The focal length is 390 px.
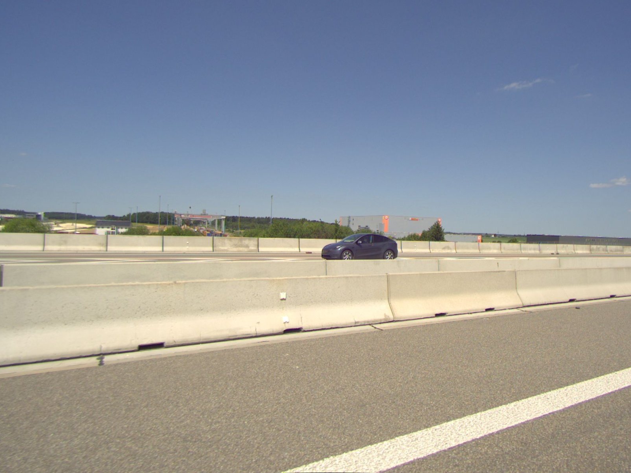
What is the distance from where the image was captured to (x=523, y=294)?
29.2 feet

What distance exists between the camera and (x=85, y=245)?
87.3 feet

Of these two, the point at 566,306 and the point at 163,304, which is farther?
the point at 566,306

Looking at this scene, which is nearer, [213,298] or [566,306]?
[213,298]

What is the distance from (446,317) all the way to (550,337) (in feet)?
5.83

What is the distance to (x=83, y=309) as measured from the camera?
488 cm

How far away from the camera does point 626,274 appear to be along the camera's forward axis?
1139cm

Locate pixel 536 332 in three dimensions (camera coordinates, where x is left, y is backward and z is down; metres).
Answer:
(-3.57, -6.13, 1.49)

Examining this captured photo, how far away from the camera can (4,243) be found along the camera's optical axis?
81.8 ft

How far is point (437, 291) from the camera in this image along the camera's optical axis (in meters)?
7.71

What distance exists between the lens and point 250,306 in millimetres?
5882

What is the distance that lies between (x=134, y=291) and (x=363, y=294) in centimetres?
362

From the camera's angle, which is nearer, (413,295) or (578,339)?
(578,339)

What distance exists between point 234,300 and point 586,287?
377 inches

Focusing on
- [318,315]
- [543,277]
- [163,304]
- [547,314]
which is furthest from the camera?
[543,277]

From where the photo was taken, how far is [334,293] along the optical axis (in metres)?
6.57

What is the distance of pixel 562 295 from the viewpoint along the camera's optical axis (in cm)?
947

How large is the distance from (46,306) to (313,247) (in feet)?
94.4

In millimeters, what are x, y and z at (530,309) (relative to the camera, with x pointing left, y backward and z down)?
(-4516, -7965, 1466)

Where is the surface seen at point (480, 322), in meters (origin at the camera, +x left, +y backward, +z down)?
(-2.91, -6.70, 1.45)

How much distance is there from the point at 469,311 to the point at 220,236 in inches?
978

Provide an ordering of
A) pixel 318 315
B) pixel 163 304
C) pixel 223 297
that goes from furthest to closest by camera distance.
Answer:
pixel 318 315
pixel 223 297
pixel 163 304

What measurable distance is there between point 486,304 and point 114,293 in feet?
23.1
